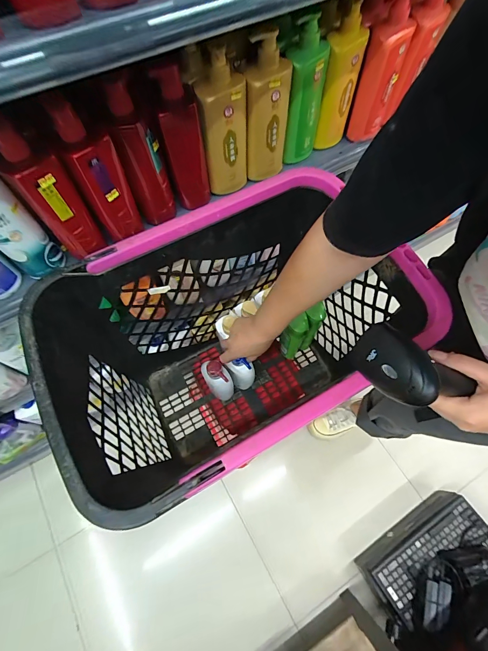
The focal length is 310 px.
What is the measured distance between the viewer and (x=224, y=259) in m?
0.616

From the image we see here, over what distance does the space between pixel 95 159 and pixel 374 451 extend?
121.5 cm

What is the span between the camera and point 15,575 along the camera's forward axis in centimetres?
99.0

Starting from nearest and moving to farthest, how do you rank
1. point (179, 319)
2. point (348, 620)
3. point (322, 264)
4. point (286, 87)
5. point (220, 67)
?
point (322, 264) → point (220, 67) → point (286, 87) → point (179, 319) → point (348, 620)

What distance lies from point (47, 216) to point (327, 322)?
1.994 ft

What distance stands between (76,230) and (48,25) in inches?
10.84

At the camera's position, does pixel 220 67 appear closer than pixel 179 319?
Yes

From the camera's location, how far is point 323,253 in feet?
1.244

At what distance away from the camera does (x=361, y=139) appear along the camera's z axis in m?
0.724

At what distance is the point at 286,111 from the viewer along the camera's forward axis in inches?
22.63

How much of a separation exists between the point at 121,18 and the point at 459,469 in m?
1.480

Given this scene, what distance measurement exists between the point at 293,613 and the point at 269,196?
48.78 inches

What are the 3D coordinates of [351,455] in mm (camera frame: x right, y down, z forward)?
(401, 483, 1147)

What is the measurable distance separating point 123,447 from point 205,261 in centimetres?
36.0

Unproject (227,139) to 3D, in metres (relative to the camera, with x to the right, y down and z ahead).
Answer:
(-0.030, -0.332, 0.550)

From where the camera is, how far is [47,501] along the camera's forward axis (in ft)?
3.685

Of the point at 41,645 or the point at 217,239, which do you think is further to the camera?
the point at 41,645

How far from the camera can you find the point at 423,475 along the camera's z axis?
1136 mm

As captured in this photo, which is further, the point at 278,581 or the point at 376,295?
the point at 278,581

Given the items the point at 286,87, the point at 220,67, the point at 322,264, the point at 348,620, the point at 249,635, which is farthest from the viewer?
the point at 249,635

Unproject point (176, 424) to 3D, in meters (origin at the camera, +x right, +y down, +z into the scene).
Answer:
(-0.173, 0.255, 0.798)

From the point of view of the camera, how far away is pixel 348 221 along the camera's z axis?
32.0 centimetres

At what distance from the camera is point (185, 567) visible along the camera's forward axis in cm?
112.0
